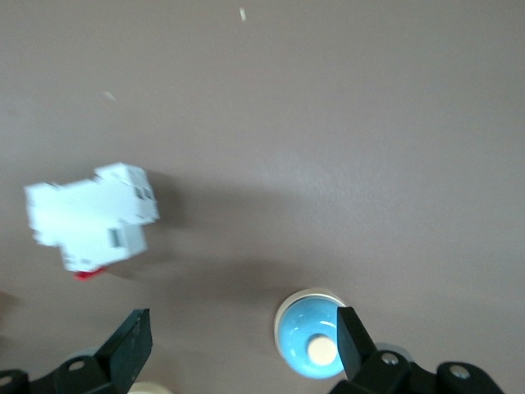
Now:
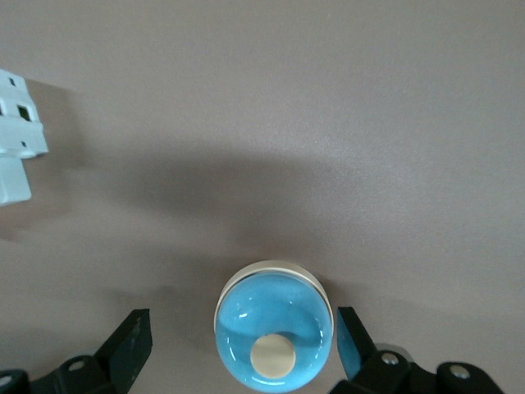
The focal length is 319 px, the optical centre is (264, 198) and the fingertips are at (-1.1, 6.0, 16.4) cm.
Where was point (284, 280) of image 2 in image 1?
[322, 302]
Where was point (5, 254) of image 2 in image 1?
[125, 289]
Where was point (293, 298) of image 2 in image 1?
[329, 313]
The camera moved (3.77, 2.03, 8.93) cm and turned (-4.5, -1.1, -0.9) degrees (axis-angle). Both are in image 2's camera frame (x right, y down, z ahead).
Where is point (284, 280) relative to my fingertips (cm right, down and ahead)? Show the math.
In image 1: (322, 302)
Lens distortion: small
Without the rotation = (322, 302) rotated by (4.5, 1.1, 0.9) degrees = (326, 276)
Disparity in x = 326 - 284 = 42 px
Pixels from centre = 326 - 264 = 62 px
Depth = (focal length * move right - pixels from centre * move ahead) / disparity = (319 * 3.77 - 62 * 8.93) / 42 = (1202.63 - 553.66) / 42 = 648.97 / 42 = 15.5 cm
Right of the camera = (x - centre x) * depth / focal length = (284 - 264) * 15.5 / 319 = 1.0 cm
Down from the camera = (y - centre y) * depth / focal length = (280 - 198) * 15.5 / 319 = 4.0 cm
Offset = (right, down, depth) - fingertips = (1.0, 4.0, 15.5) - (-1.1, 6.0, 16.4) = (2.1, -2.0, -0.9) cm
Between the fingers? no
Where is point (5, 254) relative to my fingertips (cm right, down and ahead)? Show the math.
In image 1: (125, 289)
Lens distortion: small
Without the rotation = (125, 289) rotated by (4.5, 1.1, 0.9) degrees = (134, 260)
Disparity in x = 134 - 5 = 129 px
Pixels from centre = 134 - 264 = -130 px
Depth = (focal length * move right - pixels from centre * move ahead) / disparity = (319 * 3.77 - (-130) * 8.93) / 129 = (1202.63 - (-1160.9)) / 129 = 2363.53 / 129 = 18.3 cm
Right of the camera ≈ -15.1 cm
Down from the camera ≈ 3.2 cm
Offset = (right, down, depth) - fingertips = (-15.1, 3.2, 18.3) - (-1.1, 6.0, 16.4) = (-14.0, -2.8, 1.9) cm
Between the fingers? no
